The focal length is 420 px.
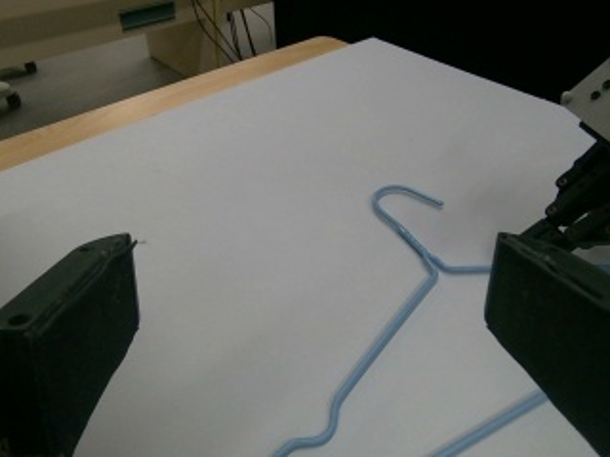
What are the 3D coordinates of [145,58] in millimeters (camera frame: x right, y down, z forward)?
(-755, -809, 1894)

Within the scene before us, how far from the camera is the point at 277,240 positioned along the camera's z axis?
12.93 inches

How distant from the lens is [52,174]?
0.368m

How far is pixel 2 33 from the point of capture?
3.622 feet

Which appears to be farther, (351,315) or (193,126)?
(193,126)

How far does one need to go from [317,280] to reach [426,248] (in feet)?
0.310

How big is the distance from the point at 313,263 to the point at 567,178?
0.628 ft

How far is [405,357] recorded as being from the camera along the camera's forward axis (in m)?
0.265

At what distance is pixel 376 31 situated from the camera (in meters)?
1.117

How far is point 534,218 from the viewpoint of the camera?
1.219ft

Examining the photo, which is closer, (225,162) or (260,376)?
(260,376)

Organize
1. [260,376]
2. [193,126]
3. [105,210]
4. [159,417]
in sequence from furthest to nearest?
[193,126] > [105,210] > [260,376] > [159,417]

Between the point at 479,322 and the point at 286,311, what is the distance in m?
0.130

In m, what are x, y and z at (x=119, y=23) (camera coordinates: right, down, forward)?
(-0.616, -0.679, 1.313)

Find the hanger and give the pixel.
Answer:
[399,315]

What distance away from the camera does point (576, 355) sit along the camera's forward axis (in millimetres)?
76

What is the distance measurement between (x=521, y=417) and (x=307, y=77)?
17.66 inches

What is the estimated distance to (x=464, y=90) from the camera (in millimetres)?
547
